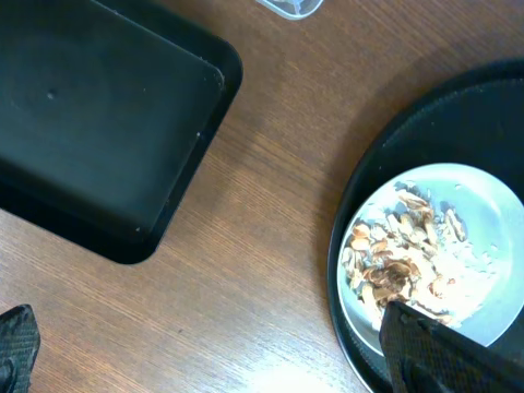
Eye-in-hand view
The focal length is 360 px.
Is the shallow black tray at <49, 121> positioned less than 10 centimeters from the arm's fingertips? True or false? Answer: False
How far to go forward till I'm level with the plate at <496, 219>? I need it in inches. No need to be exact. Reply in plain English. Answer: The along-axis distance from the fingertips to the plate at <496, 219> works out to 8 inches.
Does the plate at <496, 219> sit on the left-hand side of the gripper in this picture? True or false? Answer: False
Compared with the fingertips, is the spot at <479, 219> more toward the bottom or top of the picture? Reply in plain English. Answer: The spot at <479, 219> is nearer the top of the picture than the fingertips.
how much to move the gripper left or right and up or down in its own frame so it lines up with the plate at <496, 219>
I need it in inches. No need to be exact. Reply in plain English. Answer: To center the plate at <496, 219> on the tool axis, the gripper moves 10 inches to the right and 4 inches down.
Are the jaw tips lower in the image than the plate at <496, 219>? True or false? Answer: True.
